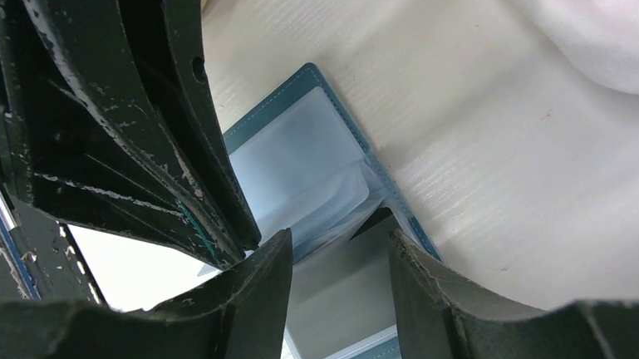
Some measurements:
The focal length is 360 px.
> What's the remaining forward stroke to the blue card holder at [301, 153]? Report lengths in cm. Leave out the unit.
6.7
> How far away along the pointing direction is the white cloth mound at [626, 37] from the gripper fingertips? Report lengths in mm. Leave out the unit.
40
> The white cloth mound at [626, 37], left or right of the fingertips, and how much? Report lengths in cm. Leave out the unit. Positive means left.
-10.0
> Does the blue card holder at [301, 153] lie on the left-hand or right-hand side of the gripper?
left
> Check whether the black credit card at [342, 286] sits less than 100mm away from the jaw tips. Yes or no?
yes
